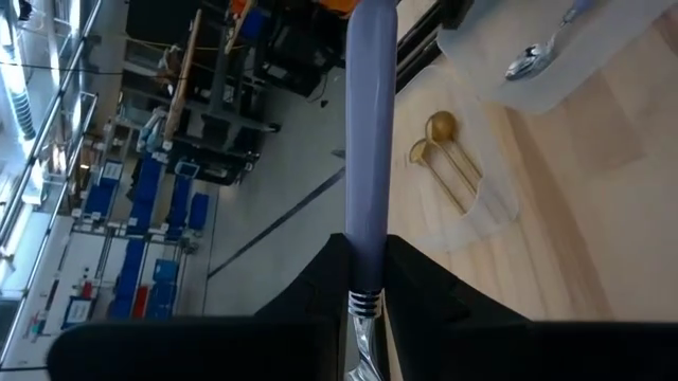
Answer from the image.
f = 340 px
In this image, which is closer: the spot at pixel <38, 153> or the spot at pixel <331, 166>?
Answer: the spot at pixel <331, 166>
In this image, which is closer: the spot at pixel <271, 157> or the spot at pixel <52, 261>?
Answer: the spot at pixel <271, 157>
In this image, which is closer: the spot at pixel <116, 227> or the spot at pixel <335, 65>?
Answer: the spot at pixel <335, 65>
